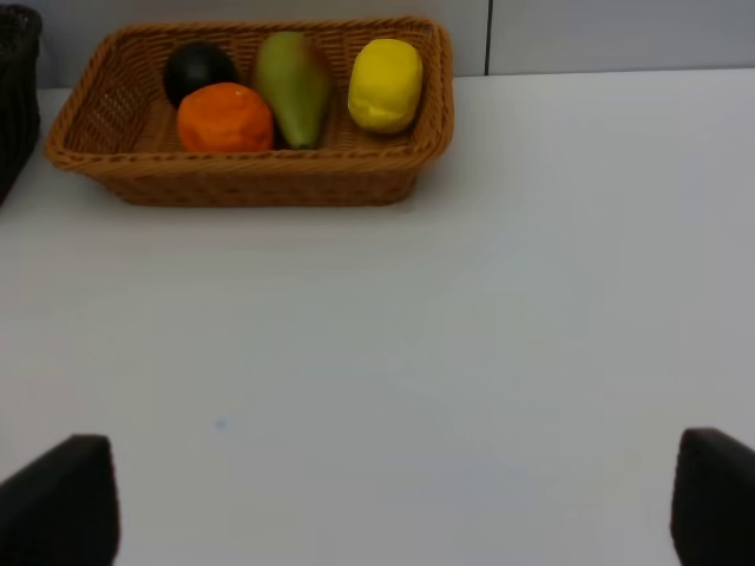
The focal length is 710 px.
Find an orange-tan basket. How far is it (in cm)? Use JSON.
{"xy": [236, 177], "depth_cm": 51.1}
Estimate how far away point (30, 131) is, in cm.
60.1
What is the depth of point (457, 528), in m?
0.381
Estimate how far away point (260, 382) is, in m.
0.450
